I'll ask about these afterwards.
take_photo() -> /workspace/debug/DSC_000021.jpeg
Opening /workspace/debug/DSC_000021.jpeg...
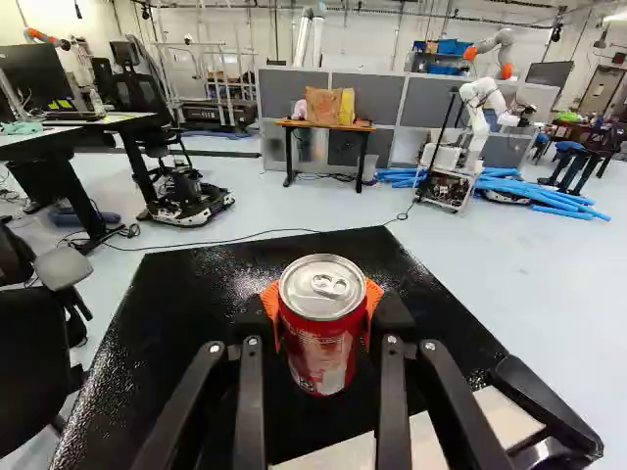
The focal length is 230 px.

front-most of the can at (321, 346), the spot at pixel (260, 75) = The can at (321, 346)
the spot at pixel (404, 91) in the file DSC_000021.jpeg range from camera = 2.61 m
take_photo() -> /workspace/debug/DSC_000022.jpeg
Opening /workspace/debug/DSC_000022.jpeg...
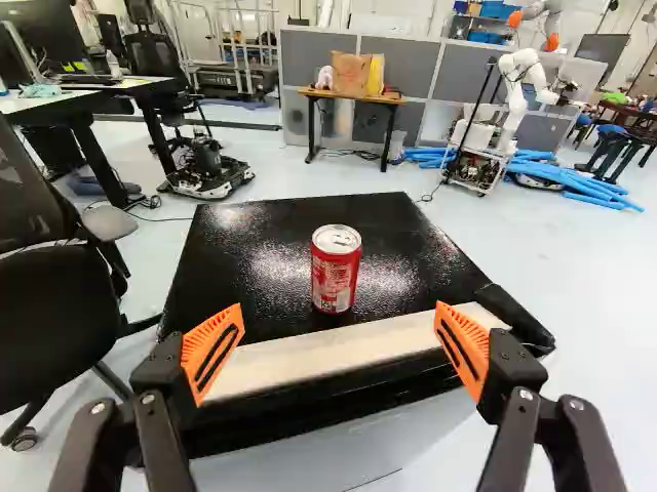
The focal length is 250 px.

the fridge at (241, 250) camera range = 0.40 m
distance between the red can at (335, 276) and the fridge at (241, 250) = 0.20 m
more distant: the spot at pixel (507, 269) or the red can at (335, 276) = The spot at pixel (507, 269)
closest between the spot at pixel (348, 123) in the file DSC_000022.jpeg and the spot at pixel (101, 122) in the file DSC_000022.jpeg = The spot at pixel (348, 123) in the file DSC_000022.jpeg
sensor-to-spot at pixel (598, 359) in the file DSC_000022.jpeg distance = 1.19 m
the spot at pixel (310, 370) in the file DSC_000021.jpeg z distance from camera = 0.16 m
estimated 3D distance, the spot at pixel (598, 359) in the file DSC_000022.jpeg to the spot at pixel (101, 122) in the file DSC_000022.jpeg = 5.92 m
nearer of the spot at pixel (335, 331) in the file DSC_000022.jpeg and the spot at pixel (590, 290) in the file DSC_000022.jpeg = The spot at pixel (335, 331) in the file DSC_000022.jpeg
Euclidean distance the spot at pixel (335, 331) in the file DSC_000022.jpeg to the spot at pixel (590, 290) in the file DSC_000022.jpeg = 2.10 m
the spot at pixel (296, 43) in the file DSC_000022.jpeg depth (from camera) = 2.56 m
